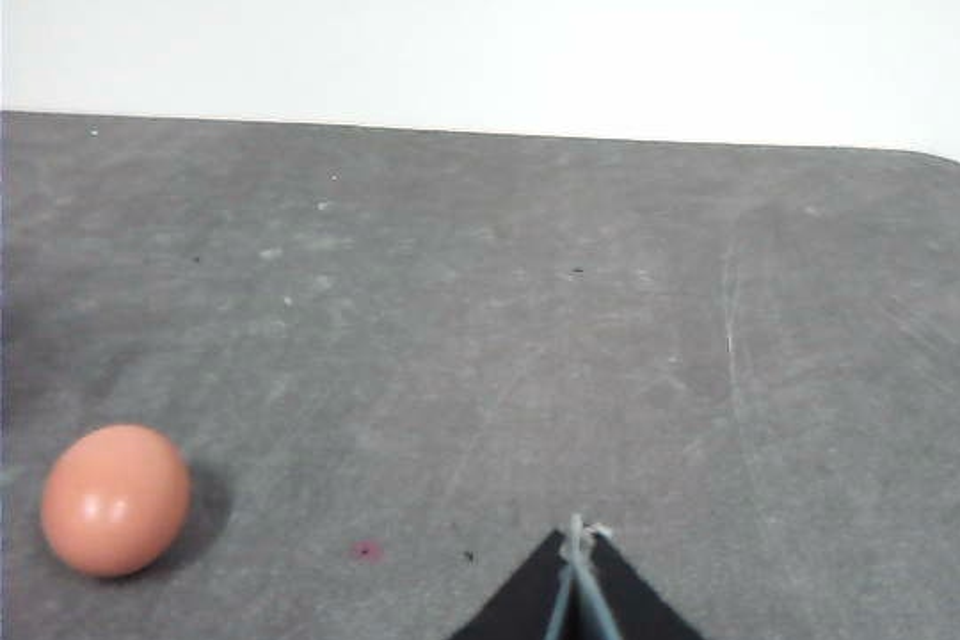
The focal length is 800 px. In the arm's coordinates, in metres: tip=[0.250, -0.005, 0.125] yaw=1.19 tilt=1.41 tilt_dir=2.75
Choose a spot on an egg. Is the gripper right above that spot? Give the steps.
Egg: at (116, 498)
Going straight down, the gripper lands: below the image
Gap right in the image ≈ -0.142 m
Gap up in the image ≈ 0.102 m
Image right, in the arm's axes = (cos(yaw), sin(yaw)) = (cos(1.19), sin(1.19)) = (0.372, 0.928)
Image up, in the arm's axes = (-sin(yaw), cos(yaw)) = (-0.928, 0.372)
Move = gap right × image right + gap up × image up = -0.142 × (0.372, 0.928) + 0.102 × (-0.928, 0.372) = (-0.147, -0.094) m
Target = tip + move = (0.250, -0.005) + (-0.147, -0.094) = (0.103, -0.099) m
Length of the move = √((-0.147)² + (-0.094)²) = 0.174 m
Lined up (within 0.02 m)? 0.174 ≥ 0.02, so no
